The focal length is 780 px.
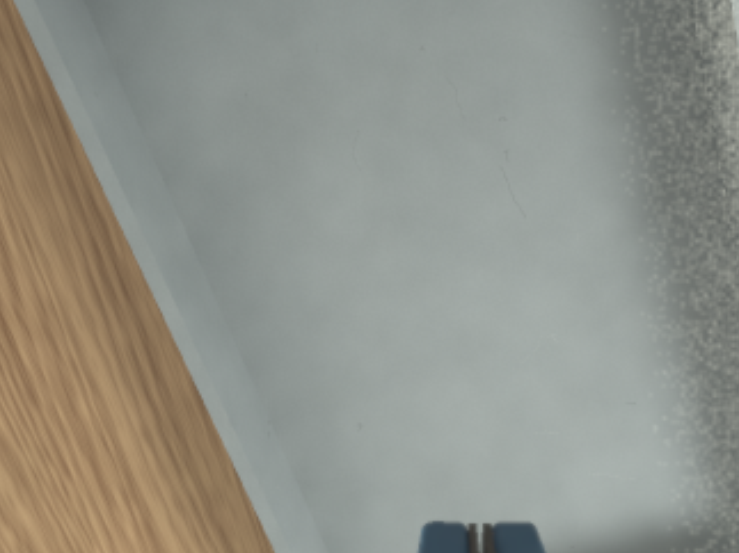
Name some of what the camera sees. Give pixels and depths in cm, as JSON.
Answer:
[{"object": "tray", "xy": [465, 247], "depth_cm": 24.4}]

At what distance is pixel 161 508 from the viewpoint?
28.5cm

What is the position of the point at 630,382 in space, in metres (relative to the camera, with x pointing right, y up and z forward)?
(0.087, -0.036, 0.255)

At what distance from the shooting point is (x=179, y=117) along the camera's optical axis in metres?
0.237

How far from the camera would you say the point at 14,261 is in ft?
0.846

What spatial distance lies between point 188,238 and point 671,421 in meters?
0.171

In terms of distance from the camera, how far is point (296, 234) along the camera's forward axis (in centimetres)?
24.6

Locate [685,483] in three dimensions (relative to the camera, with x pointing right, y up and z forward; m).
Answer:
(0.112, -0.073, 0.265)

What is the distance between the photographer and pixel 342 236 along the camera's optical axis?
0.245 metres

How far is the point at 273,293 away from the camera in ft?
0.829

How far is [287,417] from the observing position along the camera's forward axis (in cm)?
26.6

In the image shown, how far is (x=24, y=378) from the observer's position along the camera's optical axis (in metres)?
0.271
